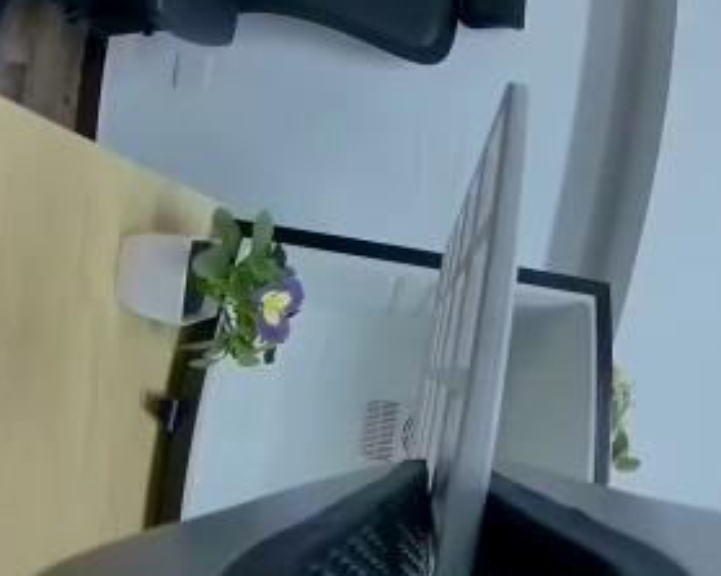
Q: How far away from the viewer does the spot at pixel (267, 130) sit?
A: about 882 millimeters
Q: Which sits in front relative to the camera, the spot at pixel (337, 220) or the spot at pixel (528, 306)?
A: the spot at pixel (528, 306)
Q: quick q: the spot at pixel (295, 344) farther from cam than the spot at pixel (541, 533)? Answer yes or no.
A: yes
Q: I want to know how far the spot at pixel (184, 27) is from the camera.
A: about 438 millimeters
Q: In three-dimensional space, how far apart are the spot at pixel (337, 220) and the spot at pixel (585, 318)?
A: about 637 millimeters
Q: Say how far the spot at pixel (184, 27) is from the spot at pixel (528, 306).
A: about 563 millimeters
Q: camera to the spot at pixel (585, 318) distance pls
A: about 404 millimeters
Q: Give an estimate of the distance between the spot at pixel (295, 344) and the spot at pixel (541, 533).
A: about 541 millimeters
